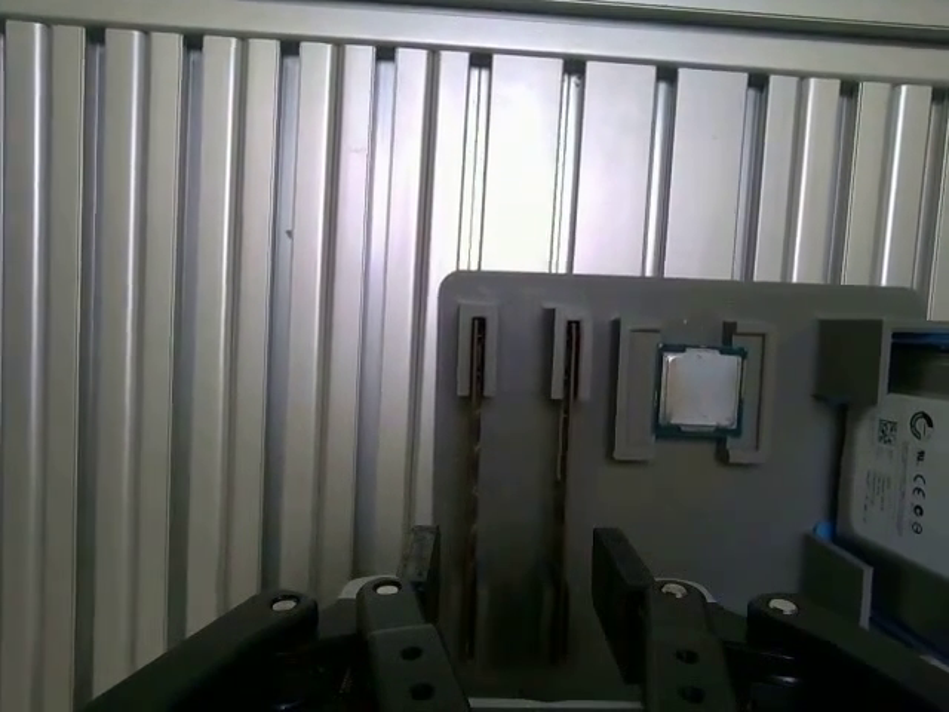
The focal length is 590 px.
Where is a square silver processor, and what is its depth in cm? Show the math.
Position in the image: (700, 392)
Edge pixels: (697, 430), (703, 349)
Apparent span = √((703 − 697)² + (430 − 349)²) = 81 px
Physical span ≈ 3.3 cm
Distance = focal length × physical span / apparent span = 590 × 3.3 / 81 = 24.0 cm
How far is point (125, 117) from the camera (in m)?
0.239
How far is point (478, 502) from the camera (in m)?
0.246
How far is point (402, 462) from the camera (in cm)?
24.9
